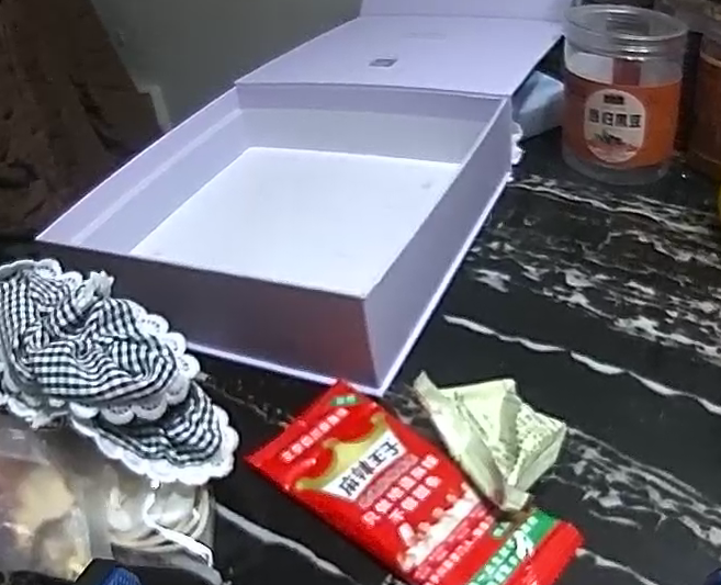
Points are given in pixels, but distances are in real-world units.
* **straight-line distance the spot at pixel (528, 138) to the spot at pixel (301, 311):** 29.0 cm
* **straight-line distance the spot at pixel (293, 392) to the spot at pixel (564, 416):** 12.9 cm
* **straight-line distance the spot at pixel (651, 126) to the spot at pixel (59, 115):** 79.6 cm
* **measured depth of the spot at pixel (59, 115):** 88.4 cm
* **the spot at pixel (301, 311) depth value:** 30.2 cm
* **farther from lens, the spot at pixel (651, 126) or the spot at pixel (644, 335):** the spot at pixel (651, 126)
